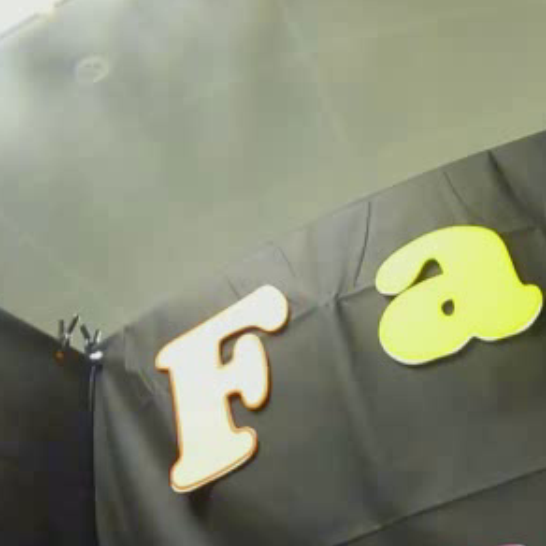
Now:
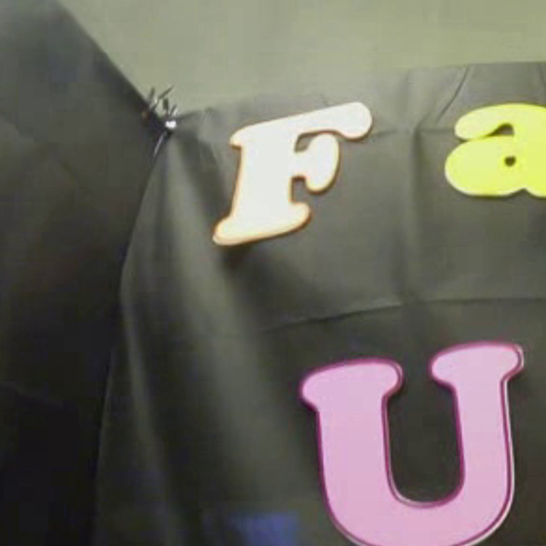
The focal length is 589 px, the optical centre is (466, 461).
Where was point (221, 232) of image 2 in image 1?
[178, 478]
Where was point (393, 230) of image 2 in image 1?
[347, 435]
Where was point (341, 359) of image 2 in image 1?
out of view
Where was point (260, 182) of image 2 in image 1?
[197, 410]
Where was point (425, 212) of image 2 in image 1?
[374, 402]
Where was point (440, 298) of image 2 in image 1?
[421, 508]
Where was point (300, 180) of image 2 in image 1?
[235, 398]
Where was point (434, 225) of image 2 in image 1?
[389, 416]
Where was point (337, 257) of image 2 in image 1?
[298, 483]
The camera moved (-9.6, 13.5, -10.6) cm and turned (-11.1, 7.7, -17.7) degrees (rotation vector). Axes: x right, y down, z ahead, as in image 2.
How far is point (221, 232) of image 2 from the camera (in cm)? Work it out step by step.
In image 1: (178, 478)
Lens distortion: too large to triangulate
Depth by eye: about 78.2 cm
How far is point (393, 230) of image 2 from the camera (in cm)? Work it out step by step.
In image 1: (347, 435)
Lens distortion: too large to triangulate
Depth by eye: about 76.6 cm
